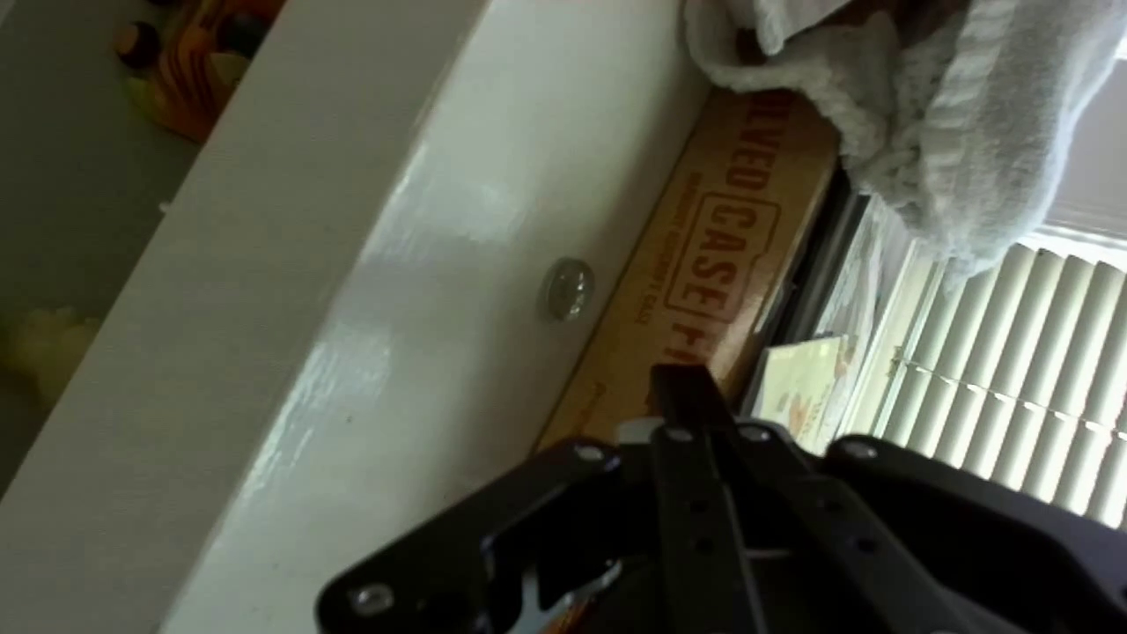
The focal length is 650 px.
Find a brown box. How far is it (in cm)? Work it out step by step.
Location: (718, 249)
Endpoints: (634, 253), (764, 317)
Size in the image = √((764 - 634)² + (317 - 253)²) = 145 px
Real size ≈ 5.2 cm
Depth = focal length × real size / size in the image = 650 × 5.2 / 145 = 23.3 cm
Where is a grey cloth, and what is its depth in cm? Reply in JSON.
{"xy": [953, 111], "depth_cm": 21.0}
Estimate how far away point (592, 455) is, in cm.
11.9
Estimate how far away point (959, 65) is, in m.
0.202
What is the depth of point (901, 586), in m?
0.078
